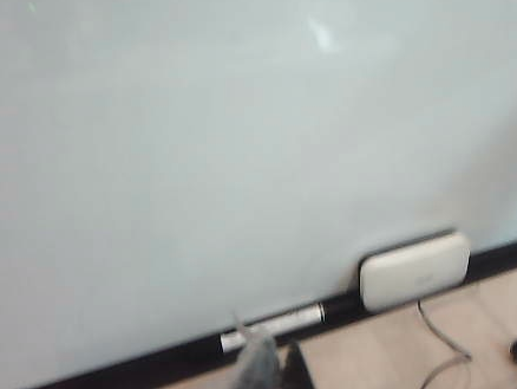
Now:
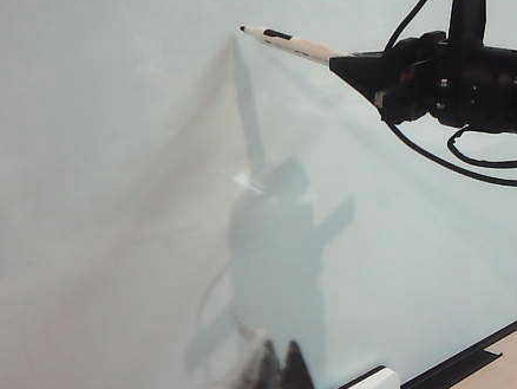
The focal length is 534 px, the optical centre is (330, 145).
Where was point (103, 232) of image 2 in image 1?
[160, 10]
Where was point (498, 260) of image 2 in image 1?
out of view
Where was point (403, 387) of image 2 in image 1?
[471, 257]
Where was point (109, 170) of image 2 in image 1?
out of view
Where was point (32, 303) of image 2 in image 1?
[74, 80]
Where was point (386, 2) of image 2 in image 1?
out of view
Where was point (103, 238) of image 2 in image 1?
[160, 17]
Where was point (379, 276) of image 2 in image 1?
[473, 132]
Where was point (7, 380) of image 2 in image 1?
[44, 162]
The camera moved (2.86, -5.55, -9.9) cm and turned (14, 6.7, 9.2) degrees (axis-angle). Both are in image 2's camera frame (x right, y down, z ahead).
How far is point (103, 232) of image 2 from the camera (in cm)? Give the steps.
Same point in image 1: (160, 10)
Lens distortion: small
Corrected for the turn = (160, 10) rotated by (-14, -6.7, -9.2) degrees = (84, 174)
Shift in y = 174 − 232 = -58 px
Pixels from centre = 174 − 145 = 29 px
Depth = (focal length × move down − pixels from centre × move ahead) ÷ shift = (534 × (-5.55) − 29 × (-9.9)) ÷ (-58) = (-2963.7 − (-287.1)) ÷ (-58) = -2676.6 ÷ (-58) = 46.1 cm
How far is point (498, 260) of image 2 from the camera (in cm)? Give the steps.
Same point in image 1: out of view, so can't triangulate
Depth ≈ 76.2 cm
